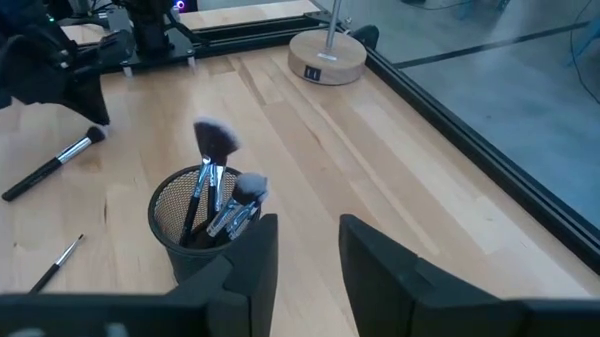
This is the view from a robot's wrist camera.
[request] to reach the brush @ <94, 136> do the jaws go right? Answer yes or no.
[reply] No.
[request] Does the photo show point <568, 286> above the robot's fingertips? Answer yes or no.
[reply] No.
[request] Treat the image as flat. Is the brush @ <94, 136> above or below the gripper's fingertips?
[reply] Above.
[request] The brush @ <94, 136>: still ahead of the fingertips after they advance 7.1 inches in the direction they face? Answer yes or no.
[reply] Yes.
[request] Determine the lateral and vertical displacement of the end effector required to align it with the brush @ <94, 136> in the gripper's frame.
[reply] Left by 10.7 inches, down by 1.7 inches.
